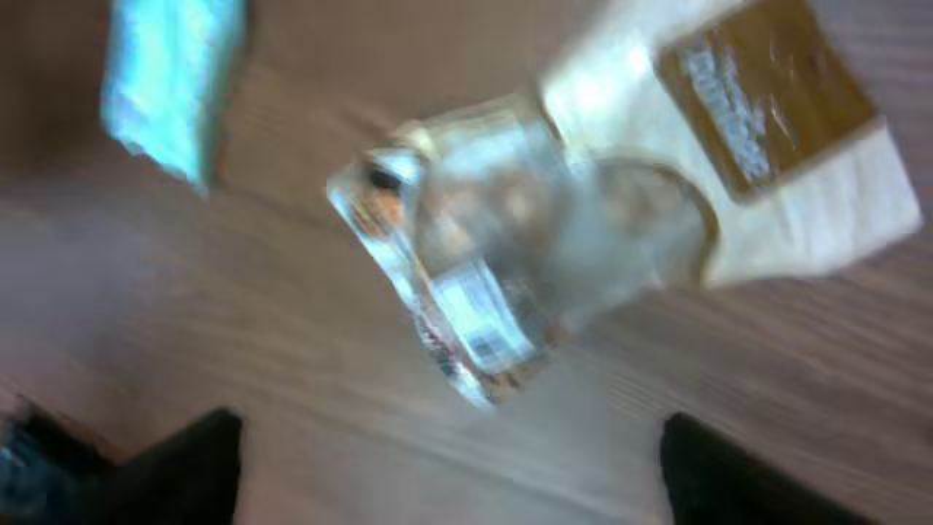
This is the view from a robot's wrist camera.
Input: Tell me how far into the scene the teal packet sits, measured from the camera.
Output: 272 mm
Input: sideways offset the teal packet vs gripper
Output: left: 168 mm
